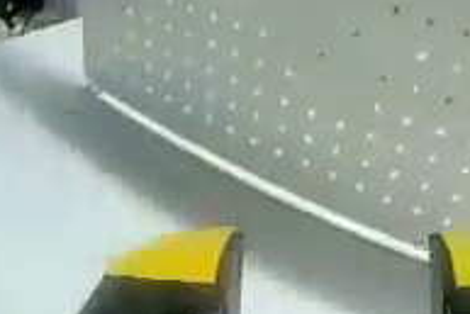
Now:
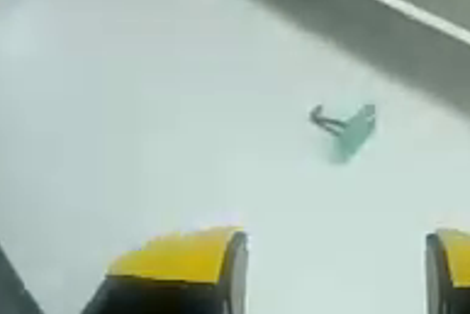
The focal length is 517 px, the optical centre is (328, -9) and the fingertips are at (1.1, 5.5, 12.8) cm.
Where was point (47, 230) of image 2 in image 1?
out of view
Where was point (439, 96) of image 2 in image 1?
[270, 264]
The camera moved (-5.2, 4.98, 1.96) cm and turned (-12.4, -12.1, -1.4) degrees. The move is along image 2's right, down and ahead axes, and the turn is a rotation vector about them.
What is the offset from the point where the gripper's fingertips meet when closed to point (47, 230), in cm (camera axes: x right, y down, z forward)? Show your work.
Match in image 1: out of view, so can't triangulate
Depth ≈ 24.2 cm
Right of the camera ≈ -16.2 cm
Down from the camera ≈ 13.7 cm
From the fingertips = (right, down, depth) - fingertips = (-16.2, 13.7, 24.2) - (1.1, 5.5, 12.8) = (-17.3, 8.2, 11.4) cm
Between the fingers? no
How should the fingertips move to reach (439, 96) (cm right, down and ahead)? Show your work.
Match in image 1: (270, 264)
Lens distortion: too large to triangulate
Depth ≈ 37.5 cm
Right of the camera ≈ 8.3 cm
Down from the camera ≈ 7.8 cm
From the fingertips = (right, down, depth) - fingertips = (8.3, 7.8, 37.5) - (1.1, 5.5, 12.8) = (7.2, 2.3, 24.7) cm
Between the fingers? no
